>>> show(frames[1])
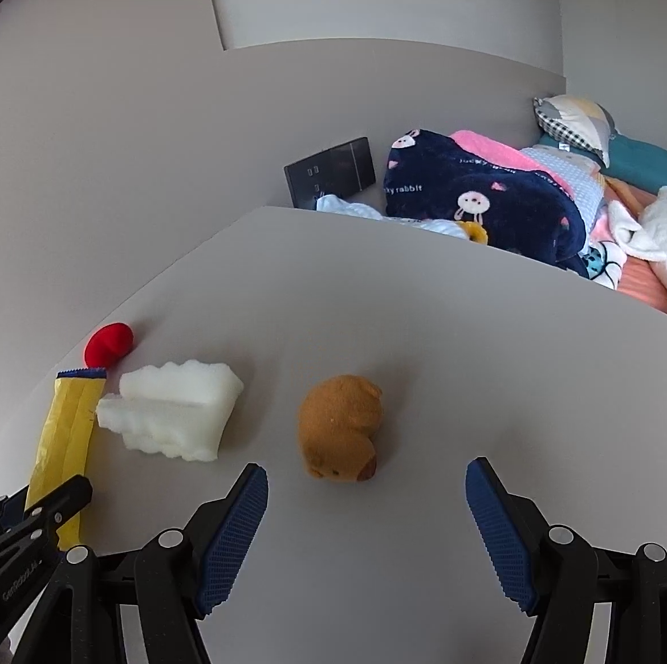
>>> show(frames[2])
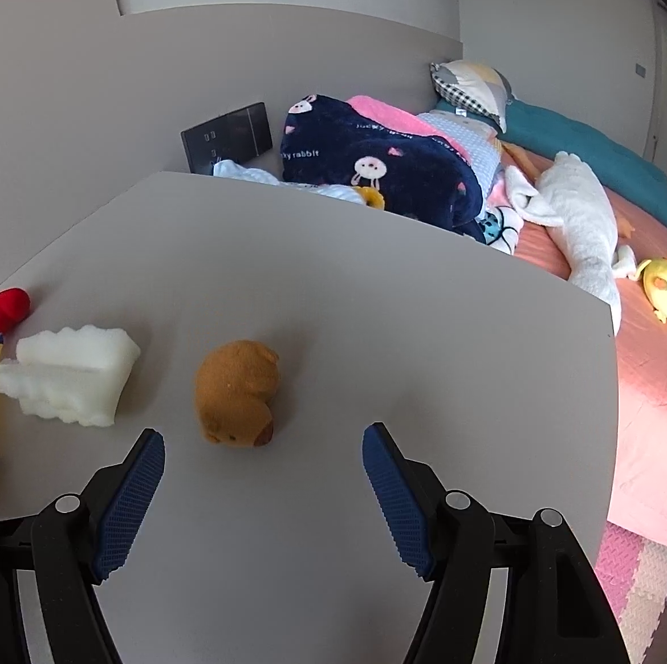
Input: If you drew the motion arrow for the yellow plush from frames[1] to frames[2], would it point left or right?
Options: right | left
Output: left
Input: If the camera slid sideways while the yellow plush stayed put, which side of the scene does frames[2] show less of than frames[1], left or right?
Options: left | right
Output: left
